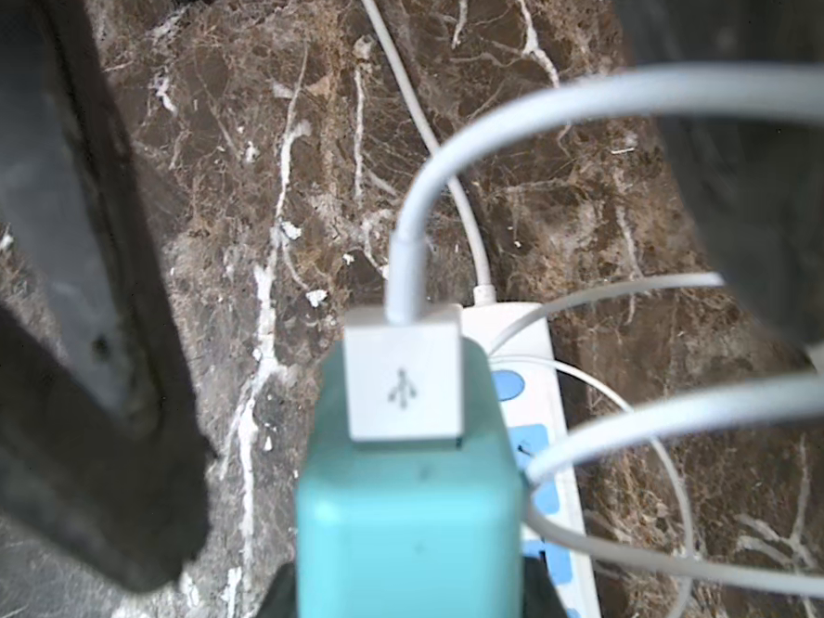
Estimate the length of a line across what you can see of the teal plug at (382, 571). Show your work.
Real size ≈ 2.5 cm
Opposite edges: (297, 571), (521, 571)
Size in pixels = 521 - 297 = 224 px
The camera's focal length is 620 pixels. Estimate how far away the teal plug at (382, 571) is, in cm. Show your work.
Distance = focal length * real size / size in pixels = 620 * 2.5 / 224 = 6.9 cm
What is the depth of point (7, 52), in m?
0.07
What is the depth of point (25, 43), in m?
0.07
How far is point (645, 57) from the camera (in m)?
0.07
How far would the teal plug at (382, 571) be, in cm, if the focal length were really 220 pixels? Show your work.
Distance = focal length * real size / size in pixels = 220 * 2.5 / 224 = 2.5 cm
